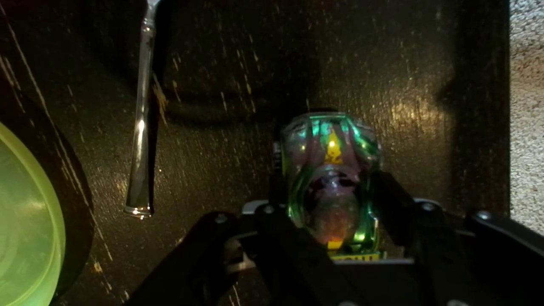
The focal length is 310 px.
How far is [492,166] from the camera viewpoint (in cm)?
19.7

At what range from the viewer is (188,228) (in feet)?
0.660

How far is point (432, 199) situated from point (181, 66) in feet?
0.574

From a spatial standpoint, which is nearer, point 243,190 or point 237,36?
point 237,36

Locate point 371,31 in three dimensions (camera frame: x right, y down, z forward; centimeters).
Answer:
(5.4, -6.8, 17.2)

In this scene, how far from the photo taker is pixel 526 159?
2.043 ft

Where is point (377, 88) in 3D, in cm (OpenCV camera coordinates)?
(6.0, -3.9, 18.1)

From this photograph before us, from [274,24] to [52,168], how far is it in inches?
6.17

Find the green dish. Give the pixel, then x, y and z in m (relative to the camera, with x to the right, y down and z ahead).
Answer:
(58, 230), at (-0.127, 0.044, 0.184)

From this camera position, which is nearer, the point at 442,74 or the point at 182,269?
the point at 182,269

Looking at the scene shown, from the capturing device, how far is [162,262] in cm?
9.4

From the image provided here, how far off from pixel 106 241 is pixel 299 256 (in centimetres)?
16.4

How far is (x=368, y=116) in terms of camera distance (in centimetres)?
18.5

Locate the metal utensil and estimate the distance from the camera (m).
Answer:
[141, 142], 0.180 m

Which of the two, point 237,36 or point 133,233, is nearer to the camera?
point 237,36

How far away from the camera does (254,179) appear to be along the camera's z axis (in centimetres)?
19.3

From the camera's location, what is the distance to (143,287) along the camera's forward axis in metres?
0.085

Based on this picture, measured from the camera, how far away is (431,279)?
3.06 inches

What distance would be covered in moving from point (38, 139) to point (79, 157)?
0.080 feet
